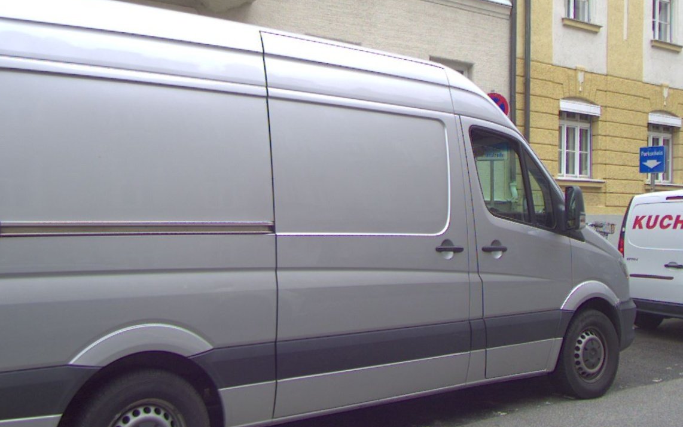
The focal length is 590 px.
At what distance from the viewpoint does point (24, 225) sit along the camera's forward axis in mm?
2585

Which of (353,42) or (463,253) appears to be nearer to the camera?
(353,42)

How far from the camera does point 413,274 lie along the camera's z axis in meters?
3.90

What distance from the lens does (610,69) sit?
51.7 ft

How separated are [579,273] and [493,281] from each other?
113 centimetres

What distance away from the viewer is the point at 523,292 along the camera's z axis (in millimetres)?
4499

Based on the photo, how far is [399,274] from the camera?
382 centimetres

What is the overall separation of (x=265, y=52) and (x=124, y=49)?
32.8 inches

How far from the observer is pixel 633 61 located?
16.3 m

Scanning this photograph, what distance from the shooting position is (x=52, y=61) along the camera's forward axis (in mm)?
2718

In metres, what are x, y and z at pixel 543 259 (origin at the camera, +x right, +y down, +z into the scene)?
(1.55, 0.34, 4.70)

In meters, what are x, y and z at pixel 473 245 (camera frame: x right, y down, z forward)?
(0.93, 0.22, 4.27)

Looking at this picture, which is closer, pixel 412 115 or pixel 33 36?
pixel 33 36

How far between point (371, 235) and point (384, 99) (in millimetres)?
884

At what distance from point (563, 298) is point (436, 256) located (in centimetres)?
140

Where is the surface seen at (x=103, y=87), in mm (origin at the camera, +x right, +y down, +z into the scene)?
(-1199, -610, 2858)

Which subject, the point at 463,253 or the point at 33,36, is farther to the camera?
the point at 463,253

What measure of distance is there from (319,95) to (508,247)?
1.85 meters

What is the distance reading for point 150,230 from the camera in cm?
293

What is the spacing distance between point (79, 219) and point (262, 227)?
38.2 inches

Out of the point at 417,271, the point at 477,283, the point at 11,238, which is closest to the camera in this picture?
the point at 11,238

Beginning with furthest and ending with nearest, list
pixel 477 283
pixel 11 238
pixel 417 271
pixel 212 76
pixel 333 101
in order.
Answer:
pixel 477 283
pixel 417 271
pixel 333 101
pixel 212 76
pixel 11 238

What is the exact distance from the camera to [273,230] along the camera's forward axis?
3283mm
